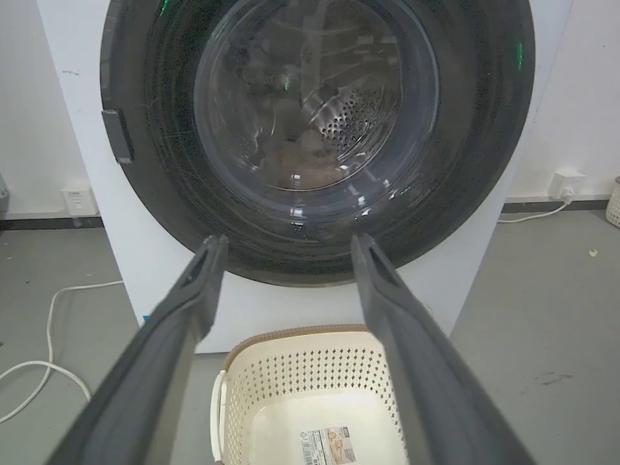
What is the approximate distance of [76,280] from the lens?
2.714 feet

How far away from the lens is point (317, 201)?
0.49 meters

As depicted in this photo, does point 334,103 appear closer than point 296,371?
Yes

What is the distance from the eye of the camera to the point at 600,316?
2.557 ft

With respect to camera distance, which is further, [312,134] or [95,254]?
[95,254]

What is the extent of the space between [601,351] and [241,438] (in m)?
0.77

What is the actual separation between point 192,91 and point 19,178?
0.97 metres

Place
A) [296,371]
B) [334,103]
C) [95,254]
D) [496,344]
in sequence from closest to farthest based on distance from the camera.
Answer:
1. [334,103]
2. [296,371]
3. [496,344]
4. [95,254]

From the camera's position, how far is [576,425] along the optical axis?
1.846ft

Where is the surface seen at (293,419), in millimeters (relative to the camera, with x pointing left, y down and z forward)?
(29, 325, 550)

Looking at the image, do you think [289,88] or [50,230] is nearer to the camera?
[289,88]

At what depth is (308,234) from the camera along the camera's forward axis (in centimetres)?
46.3

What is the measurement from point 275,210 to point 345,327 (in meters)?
0.23

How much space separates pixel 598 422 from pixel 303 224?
64.3 cm

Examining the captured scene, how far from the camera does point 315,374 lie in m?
0.57

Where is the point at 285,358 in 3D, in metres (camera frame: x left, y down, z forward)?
(0.043, 0.214, 0.541)

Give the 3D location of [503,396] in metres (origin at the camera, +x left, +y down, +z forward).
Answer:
(-0.365, 0.310, 0.609)

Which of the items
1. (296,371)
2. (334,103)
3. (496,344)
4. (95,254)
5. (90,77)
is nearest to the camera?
(90,77)

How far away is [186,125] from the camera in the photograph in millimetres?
387

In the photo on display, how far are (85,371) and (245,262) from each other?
45.2cm

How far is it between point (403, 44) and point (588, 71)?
955 millimetres

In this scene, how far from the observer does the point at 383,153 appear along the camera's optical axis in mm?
466

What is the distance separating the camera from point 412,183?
442mm
